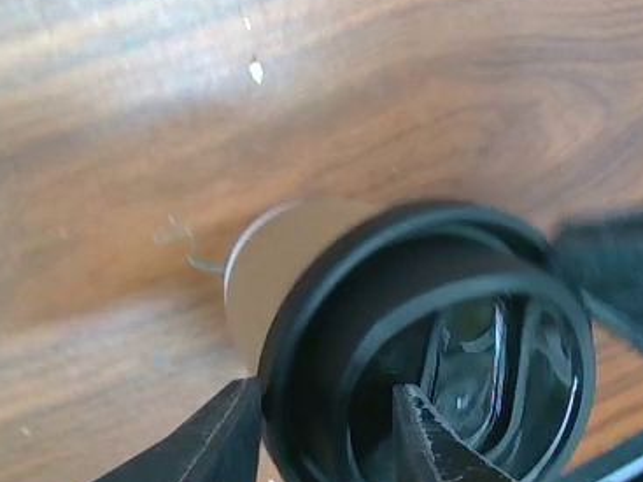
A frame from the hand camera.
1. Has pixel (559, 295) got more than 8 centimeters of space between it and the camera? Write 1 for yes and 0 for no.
1
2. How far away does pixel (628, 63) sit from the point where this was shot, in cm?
I'd estimate 28.2 centimeters.
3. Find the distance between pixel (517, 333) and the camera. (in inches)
Its depth is about 6.1 inches.
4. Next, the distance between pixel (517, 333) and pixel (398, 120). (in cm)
About 11.4 centimeters, straight-line.
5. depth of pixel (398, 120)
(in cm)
Maybe 24.8 centimeters.
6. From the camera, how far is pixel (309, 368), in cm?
Roughly 14.8 centimeters.
